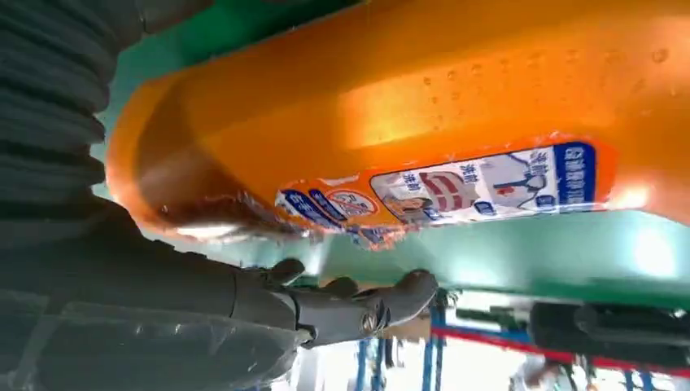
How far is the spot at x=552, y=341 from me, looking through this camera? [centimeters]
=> 77.1 centimeters
